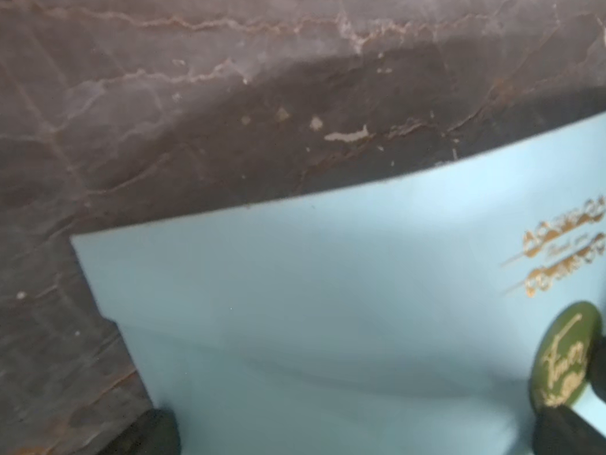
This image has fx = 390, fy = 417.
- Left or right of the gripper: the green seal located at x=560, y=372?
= right
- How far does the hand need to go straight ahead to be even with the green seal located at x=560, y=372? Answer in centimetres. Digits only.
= 1.0
